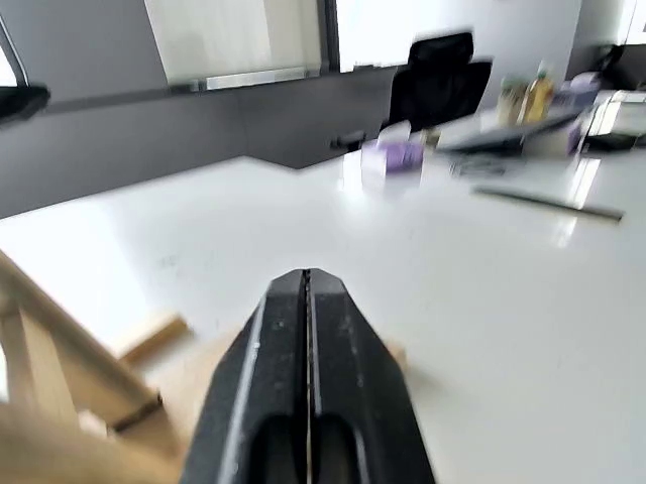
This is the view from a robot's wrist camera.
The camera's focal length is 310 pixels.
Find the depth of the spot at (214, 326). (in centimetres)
33.6 centimetres
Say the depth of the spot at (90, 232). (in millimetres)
581 millimetres
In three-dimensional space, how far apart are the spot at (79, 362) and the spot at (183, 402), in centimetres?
7.8 centimetres
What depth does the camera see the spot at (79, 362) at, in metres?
0.188 metres
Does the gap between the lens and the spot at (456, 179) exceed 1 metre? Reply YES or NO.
NO
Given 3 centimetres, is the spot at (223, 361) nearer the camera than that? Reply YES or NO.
NO
